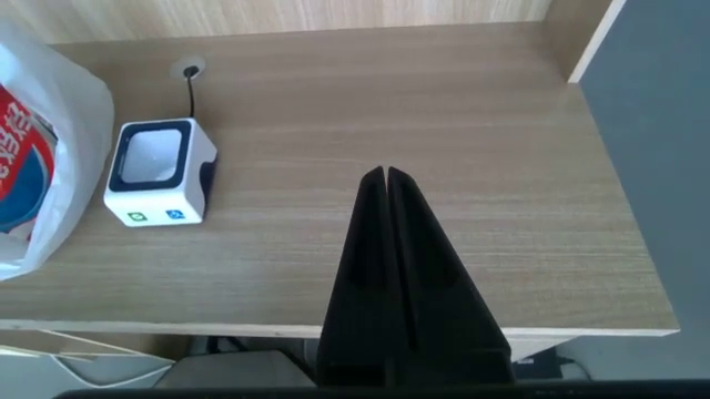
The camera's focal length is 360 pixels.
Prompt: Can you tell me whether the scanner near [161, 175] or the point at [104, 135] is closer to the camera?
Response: the scanner near [161, 175]

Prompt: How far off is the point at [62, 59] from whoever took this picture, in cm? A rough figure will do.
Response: roughly 50 cm

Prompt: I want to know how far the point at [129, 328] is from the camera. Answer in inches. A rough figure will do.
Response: roughly 15 in

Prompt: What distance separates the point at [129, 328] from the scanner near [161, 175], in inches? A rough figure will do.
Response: roughly 7 in

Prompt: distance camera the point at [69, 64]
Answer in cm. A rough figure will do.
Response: roughly 50 cm

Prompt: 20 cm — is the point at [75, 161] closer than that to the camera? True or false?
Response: false

